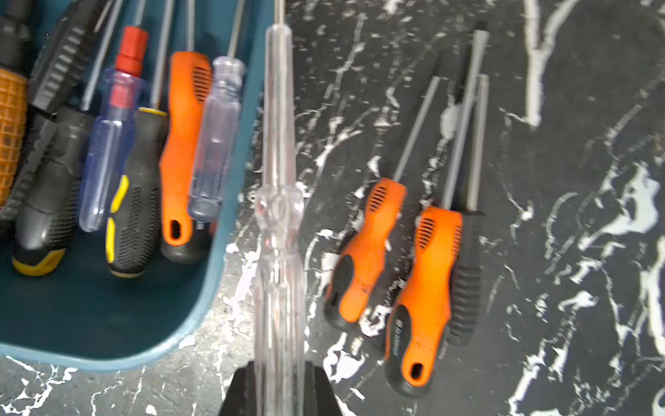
Input: From this vantage point, how far off is pixel (x=600, y=345)?
Output: approximately 25.7 centimetres
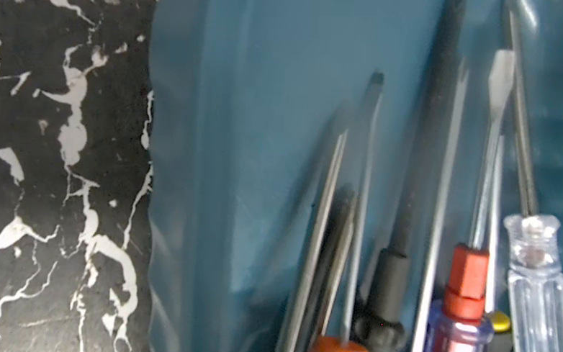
Input: From this vantage point, how far off is pixel (x=479, y=233)?
Output: approximately 17.4 centimetres
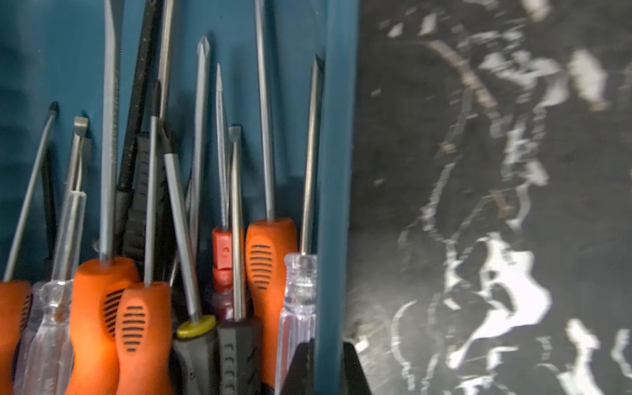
Input: From this vantage point, how far off is pixel (x=181, y=386)?
Output: approximately 11.6 centimetres
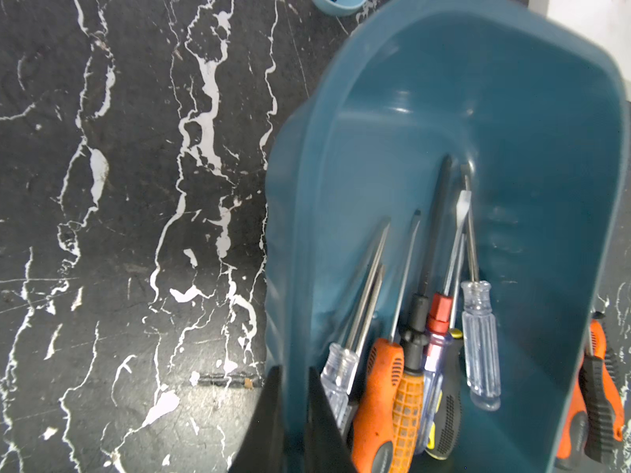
Input: From this vantage point, how far off is pixel (x=203, y=434)?
Output: approximately 15.8 centimetres
